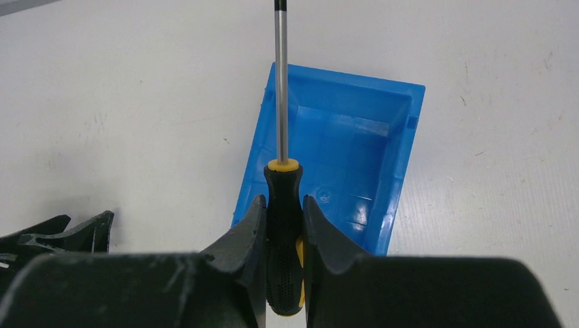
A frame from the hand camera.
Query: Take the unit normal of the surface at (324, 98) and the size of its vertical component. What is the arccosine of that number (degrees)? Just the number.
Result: 88
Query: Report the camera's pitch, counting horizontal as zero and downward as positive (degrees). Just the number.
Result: 77
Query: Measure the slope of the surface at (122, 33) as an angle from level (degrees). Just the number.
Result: 0
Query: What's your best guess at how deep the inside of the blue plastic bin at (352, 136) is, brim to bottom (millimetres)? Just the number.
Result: 110
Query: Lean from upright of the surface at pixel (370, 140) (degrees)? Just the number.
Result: 89
